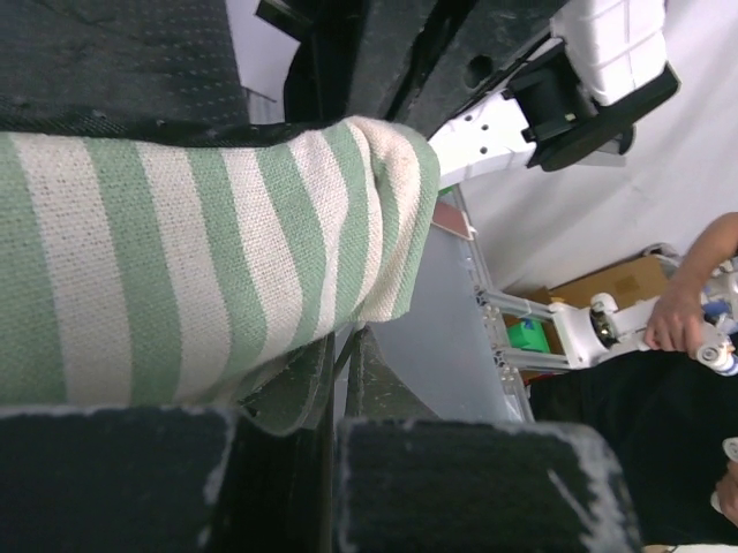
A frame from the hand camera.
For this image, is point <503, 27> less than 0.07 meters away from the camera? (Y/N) N
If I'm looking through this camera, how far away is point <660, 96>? 0.372 meters
